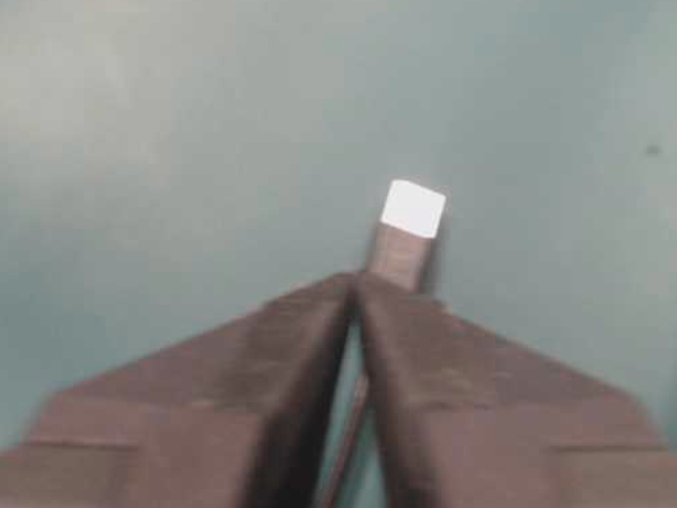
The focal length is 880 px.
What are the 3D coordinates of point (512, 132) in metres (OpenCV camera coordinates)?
(0.039, -0.027, 0.198)

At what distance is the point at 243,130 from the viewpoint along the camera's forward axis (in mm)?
201

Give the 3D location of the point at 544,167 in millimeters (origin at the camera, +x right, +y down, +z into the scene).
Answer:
(46, -19, 197)

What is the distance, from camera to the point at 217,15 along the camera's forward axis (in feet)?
0.684

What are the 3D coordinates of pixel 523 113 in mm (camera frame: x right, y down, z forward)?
(42, -32, 199)

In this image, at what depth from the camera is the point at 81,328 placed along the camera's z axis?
0.633ft

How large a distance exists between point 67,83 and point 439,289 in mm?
99

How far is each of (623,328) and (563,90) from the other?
0.056 m

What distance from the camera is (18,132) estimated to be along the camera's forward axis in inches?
8.14

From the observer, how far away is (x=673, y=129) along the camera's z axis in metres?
0.197

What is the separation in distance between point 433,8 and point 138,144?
0.245 feet

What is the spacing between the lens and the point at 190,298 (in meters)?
0.195

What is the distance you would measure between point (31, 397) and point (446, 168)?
102 mm

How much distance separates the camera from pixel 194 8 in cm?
21.0

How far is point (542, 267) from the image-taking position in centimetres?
19.2

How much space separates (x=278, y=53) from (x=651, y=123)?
0.282 ft

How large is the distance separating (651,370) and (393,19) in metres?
0.097

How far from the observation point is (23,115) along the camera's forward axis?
0.208 metres
